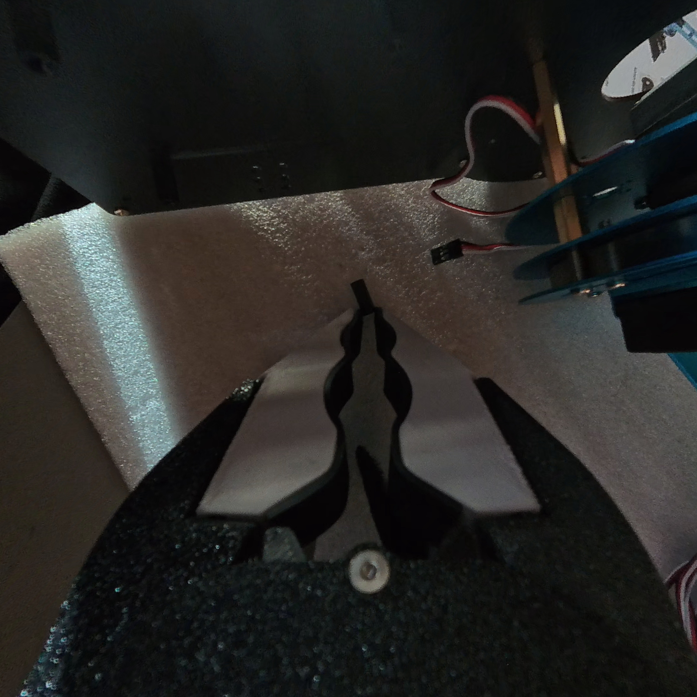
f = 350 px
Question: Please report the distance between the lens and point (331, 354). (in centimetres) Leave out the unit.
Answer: 10.6

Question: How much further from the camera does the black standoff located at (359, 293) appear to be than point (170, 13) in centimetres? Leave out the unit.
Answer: 8.1

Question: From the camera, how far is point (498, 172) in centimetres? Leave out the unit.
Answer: 17.0

